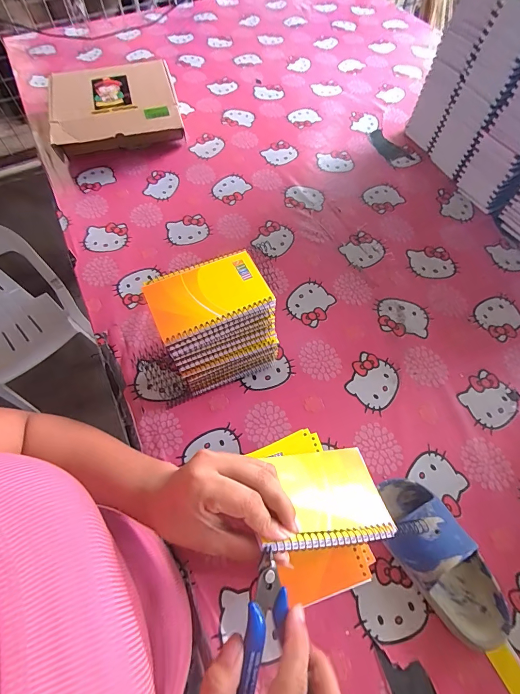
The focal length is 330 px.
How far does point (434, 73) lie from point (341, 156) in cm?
22.5

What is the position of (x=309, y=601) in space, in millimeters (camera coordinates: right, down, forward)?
(42, 213, 283)

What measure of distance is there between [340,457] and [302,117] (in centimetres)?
83.2

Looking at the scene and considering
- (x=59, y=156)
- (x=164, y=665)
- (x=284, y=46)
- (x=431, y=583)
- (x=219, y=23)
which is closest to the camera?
(x=164, y=665)

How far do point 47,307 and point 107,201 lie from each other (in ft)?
2.412

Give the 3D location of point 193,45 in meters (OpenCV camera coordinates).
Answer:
(-0.198, -0.902, 0.982)

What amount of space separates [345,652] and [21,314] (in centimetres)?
134.9

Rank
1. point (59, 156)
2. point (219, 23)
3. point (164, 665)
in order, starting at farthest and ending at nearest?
point (219, 23) → point (59, 156) → point (164, 665)

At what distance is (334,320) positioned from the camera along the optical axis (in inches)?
21.77

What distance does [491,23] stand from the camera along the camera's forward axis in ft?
1.811

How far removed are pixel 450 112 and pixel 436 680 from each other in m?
0.894

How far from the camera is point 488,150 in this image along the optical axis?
2.029 feet

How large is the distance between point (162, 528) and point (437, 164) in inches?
33.70

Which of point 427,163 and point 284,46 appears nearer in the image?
point 427,163

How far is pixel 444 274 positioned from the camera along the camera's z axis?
23.67 inches

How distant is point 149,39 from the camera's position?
38.86 inches

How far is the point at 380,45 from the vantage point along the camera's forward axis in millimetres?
990

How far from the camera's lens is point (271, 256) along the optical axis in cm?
60.6

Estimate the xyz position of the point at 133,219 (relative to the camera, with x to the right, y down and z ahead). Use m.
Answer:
(-0.248, -0.251, 0.647)

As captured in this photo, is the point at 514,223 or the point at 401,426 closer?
the point at 401,426

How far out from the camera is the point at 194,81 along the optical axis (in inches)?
35.37

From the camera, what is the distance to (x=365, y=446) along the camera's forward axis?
1.508 ft

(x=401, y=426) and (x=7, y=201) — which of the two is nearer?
(x=401, y=426)
